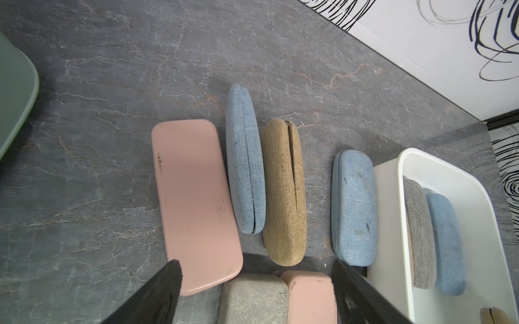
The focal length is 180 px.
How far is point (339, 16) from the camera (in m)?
0.435
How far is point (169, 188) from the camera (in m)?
0.179
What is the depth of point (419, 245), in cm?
27.9
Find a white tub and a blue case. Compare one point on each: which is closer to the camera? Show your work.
White tub: at (428, 306), depth ≈ 30.4 cm
Blue case: at (354, 189), depth ≈ 26.7 cm
Depths: 26.7 < 30.4
Answer: blue case
